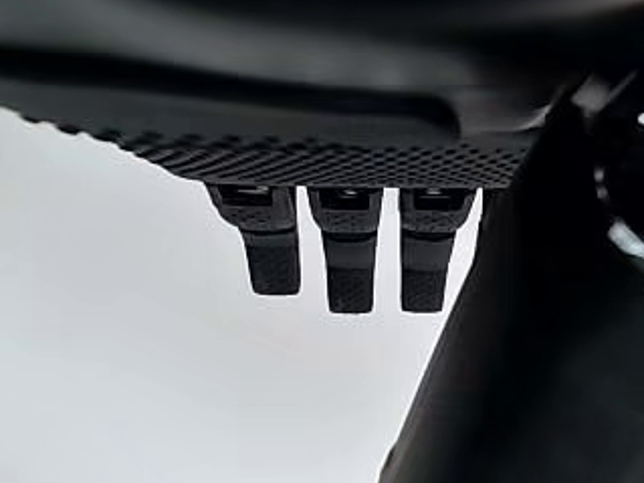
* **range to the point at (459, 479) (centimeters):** 5.7
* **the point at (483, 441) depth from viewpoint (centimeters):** 5.6
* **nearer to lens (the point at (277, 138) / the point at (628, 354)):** point at (628, 354)
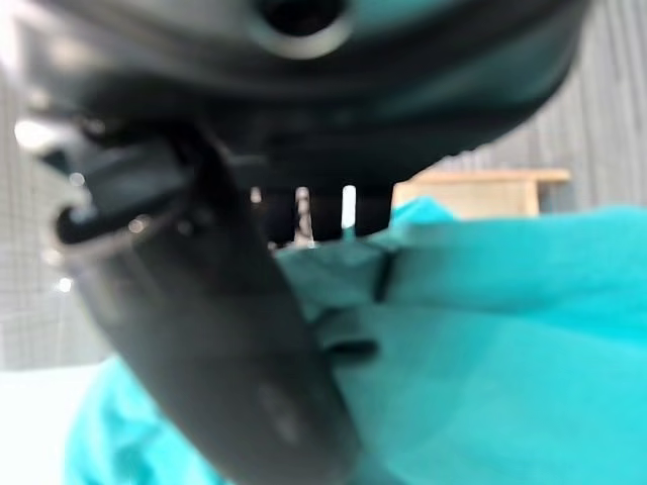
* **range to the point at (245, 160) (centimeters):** 6.5
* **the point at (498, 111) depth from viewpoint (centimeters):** 6.0
